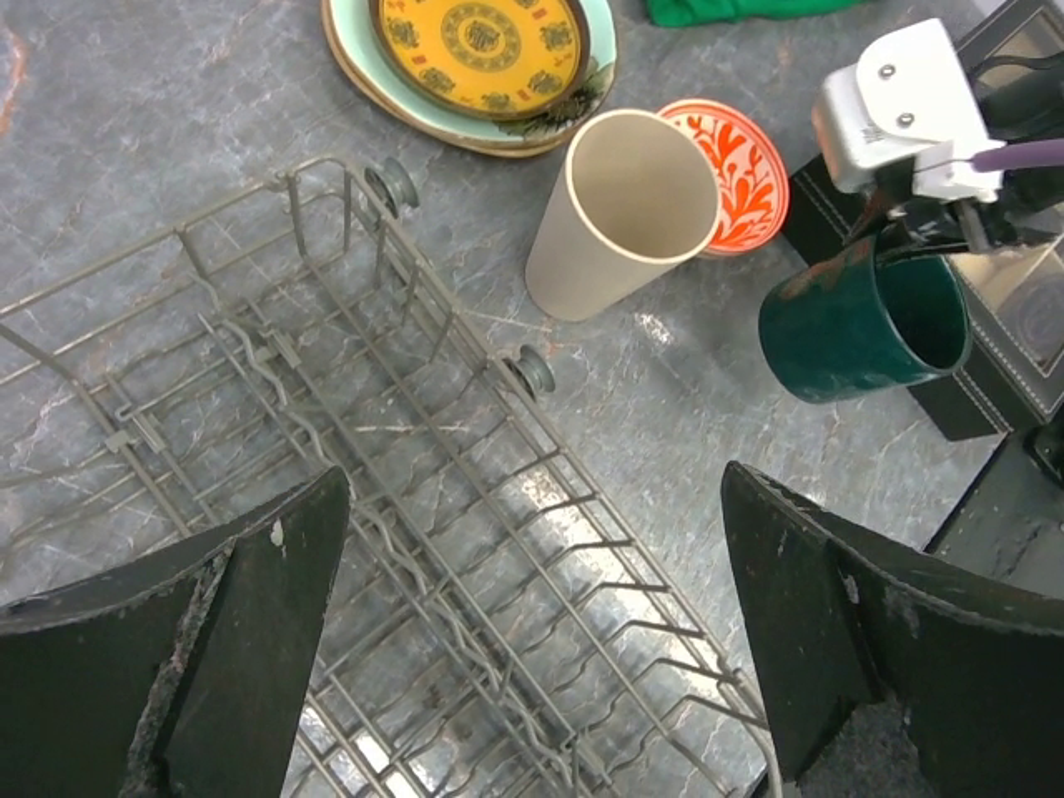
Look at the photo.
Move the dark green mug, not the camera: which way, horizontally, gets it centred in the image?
Left.

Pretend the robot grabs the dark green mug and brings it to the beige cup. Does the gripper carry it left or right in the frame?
Left.

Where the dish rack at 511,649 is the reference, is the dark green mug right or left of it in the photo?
Right.

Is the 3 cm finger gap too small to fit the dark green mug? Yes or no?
Yes.

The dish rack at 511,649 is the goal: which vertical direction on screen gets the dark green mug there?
Down.

